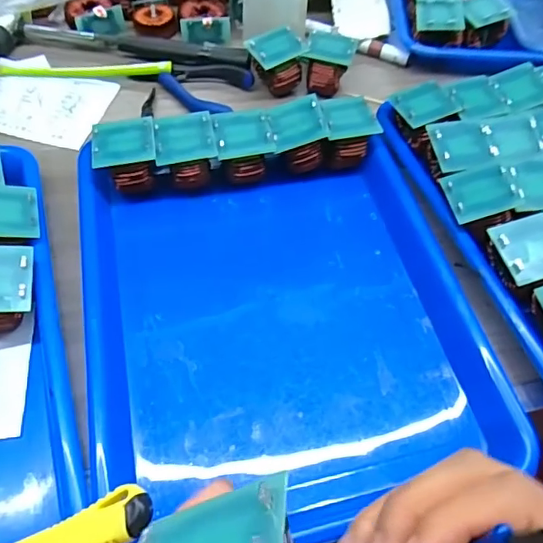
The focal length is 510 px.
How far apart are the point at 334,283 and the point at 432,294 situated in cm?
7.0

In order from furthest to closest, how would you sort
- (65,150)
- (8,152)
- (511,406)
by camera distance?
(65,150) → (8,152) → (511,406)

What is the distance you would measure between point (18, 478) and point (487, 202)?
14.05 inches

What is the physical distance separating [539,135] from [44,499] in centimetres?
44.1

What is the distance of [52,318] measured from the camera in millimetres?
326

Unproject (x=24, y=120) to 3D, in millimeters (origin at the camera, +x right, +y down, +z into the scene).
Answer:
(-229, -140, 472)

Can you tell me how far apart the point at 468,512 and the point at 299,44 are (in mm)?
438

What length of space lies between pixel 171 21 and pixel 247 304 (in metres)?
0.353

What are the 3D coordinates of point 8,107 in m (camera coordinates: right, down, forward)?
(-0.248, -0.155, 0.481)

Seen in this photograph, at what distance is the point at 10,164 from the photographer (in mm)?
395

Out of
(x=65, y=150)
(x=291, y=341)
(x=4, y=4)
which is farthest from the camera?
(x=4, y=4)

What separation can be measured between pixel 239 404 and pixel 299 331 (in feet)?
0.220

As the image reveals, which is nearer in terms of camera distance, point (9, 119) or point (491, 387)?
point (491, 387)

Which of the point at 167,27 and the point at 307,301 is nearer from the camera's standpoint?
the point at 307,301

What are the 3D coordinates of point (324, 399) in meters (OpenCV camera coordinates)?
(0.035, 0.083, 0.330)

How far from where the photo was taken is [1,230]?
13.52 inches

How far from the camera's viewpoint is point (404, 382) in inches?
13.28

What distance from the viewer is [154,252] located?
387mm

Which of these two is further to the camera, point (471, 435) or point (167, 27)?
point (167, 27)

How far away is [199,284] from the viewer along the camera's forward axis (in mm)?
377

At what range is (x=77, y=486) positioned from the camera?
27.3 cm

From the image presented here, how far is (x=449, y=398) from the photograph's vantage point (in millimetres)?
330

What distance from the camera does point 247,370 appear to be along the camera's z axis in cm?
34.0
